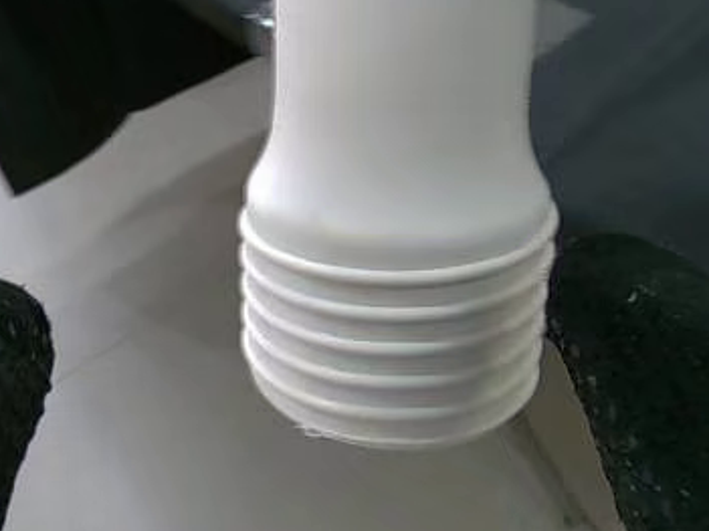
what's the real distance the spot at (703, 118) to the spot at (372, 39)
[centimeters] Return JSON. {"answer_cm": 16.2}
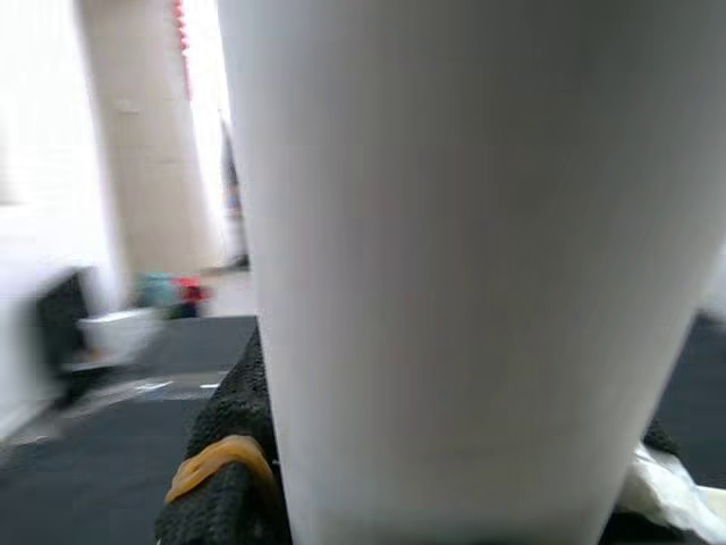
what's the real distance the spot at (607, 279) to the spot at (389, 399)
[centimeters] Return JSON. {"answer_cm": 2.6}
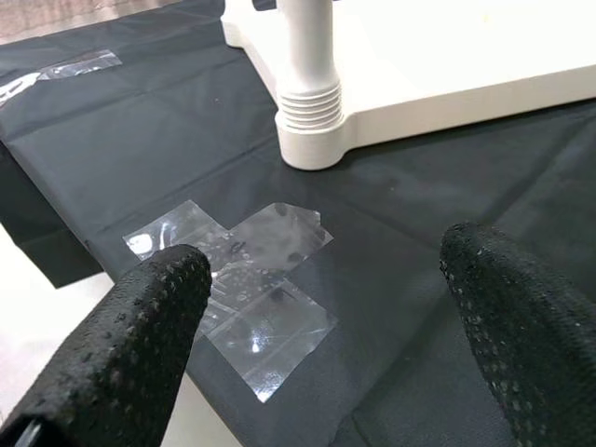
what's the real distance the spot at (318, 354) to the spot at (72, 145)
[centimeters] Return JSON. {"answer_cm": 28.9}
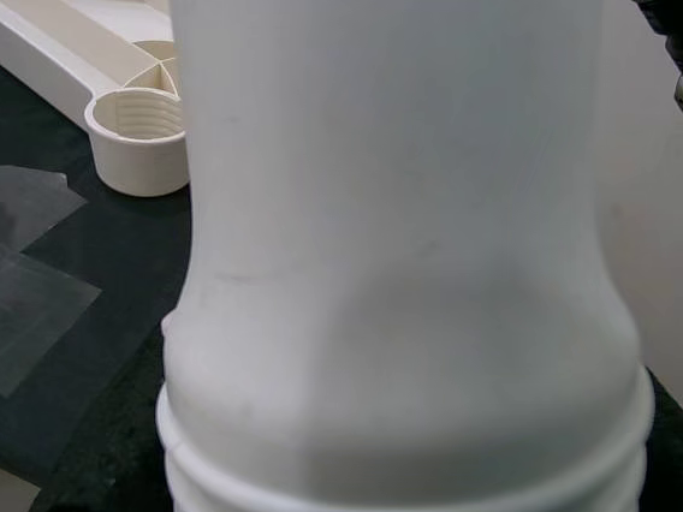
what's the real distance the spot at (134, 415) to the spot at (129, 445)
[centimeters] Return JSON. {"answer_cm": 0.4}
